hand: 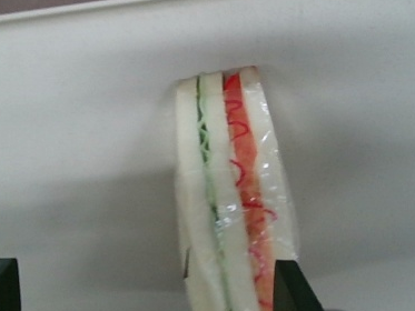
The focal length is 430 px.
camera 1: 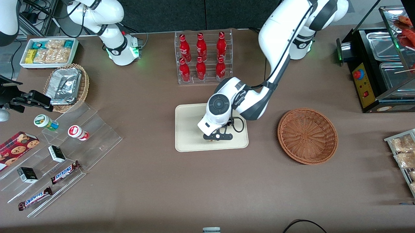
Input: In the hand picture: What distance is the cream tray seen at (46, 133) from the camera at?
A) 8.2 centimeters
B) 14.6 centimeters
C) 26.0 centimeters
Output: C)
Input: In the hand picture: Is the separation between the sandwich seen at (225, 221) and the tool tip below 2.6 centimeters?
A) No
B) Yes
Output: A)
